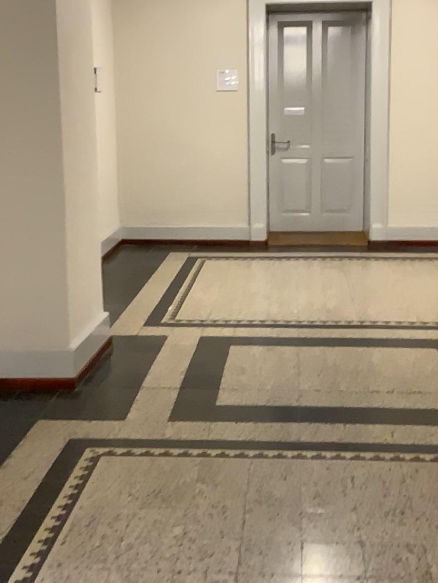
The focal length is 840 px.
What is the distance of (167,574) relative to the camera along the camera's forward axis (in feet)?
8.90

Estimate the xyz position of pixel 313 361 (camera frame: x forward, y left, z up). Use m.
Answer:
(4.66, -0.52, -0.38)

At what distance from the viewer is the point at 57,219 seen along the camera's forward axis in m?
4.32

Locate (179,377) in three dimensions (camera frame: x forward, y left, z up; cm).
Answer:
(446, 21, -45)

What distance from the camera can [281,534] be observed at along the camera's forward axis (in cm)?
293

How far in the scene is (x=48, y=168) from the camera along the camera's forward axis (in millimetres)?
4244

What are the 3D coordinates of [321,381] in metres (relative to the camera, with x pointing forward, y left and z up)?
(4.37, -0.52, -0.46)

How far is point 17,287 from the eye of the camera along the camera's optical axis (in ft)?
14.1

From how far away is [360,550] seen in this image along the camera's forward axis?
9.24ft

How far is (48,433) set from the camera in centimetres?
381

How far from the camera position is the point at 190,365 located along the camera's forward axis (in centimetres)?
462

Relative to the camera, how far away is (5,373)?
4337mm
